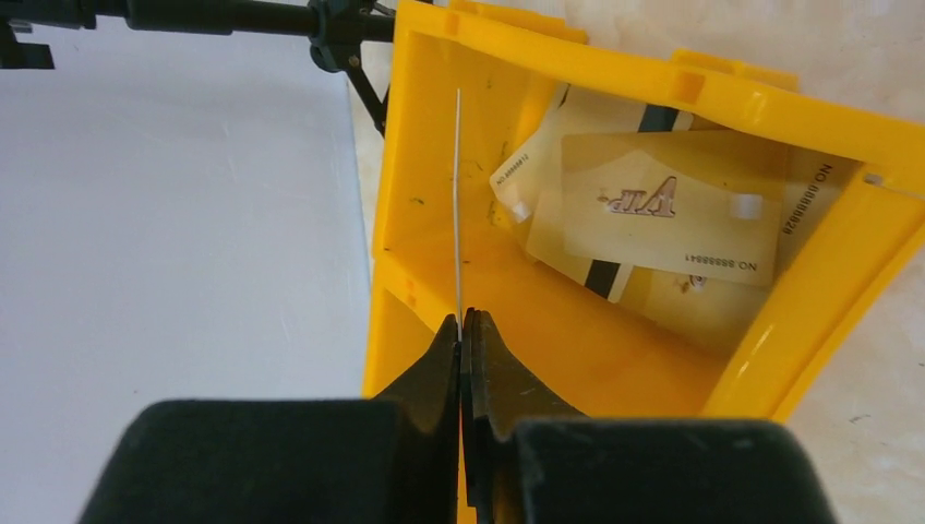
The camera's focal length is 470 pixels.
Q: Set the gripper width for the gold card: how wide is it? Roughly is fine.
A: Approximately 53 mm.
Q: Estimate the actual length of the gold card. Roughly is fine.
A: Approximately 84 mm.
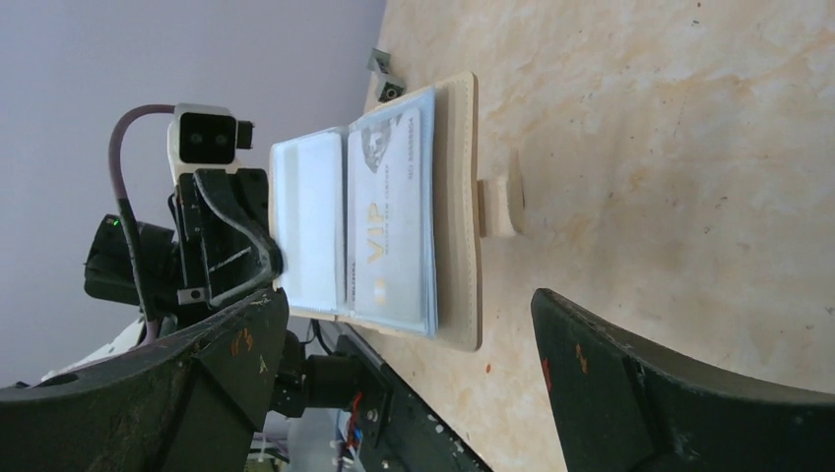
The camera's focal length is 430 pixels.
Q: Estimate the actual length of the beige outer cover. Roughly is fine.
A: Approximately 105 mm.
